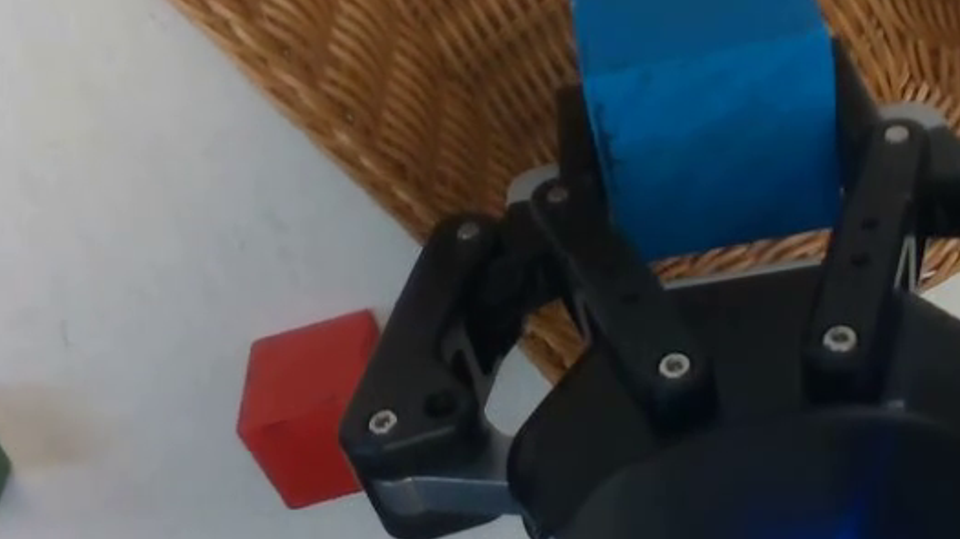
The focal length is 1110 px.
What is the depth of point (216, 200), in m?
0.40
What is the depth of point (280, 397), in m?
0.42
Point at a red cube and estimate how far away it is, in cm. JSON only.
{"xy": [306, 369], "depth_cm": 42.5}
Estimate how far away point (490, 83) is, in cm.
36.8
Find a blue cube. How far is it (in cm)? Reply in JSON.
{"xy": [679, 110], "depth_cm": 19.3}
